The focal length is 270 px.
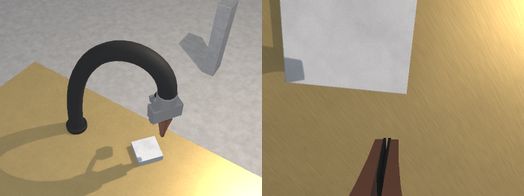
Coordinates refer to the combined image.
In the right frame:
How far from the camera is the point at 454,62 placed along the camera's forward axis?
0.248 m

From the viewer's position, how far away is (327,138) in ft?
0.947

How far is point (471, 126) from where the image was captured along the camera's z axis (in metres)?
0.274

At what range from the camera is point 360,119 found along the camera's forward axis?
27.8cm

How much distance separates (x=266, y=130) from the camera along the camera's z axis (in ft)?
0.947

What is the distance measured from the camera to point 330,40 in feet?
0.712

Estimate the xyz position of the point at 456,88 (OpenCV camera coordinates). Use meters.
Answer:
(0.060, -0.009, 0.258)

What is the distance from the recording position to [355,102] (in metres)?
0.270

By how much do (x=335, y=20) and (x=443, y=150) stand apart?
16.8 cm

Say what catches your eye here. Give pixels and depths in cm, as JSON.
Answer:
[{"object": "box", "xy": [346, 21], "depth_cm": 21.0}]

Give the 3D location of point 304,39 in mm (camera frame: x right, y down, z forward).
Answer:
(-69, -45, 218)

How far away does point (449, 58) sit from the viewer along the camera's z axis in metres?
0.247
